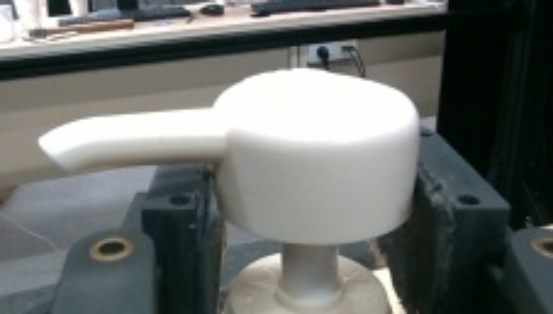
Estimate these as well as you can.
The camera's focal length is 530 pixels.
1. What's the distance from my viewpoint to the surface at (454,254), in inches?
3.1 inches.
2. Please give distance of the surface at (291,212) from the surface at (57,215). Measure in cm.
223.4 centimeters.
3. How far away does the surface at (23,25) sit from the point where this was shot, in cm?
166.6 centimeters.
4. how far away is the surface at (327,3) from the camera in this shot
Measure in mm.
1772 millimeters.
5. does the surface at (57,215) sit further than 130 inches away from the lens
No.
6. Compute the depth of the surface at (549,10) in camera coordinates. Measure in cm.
131.4 centimeters.
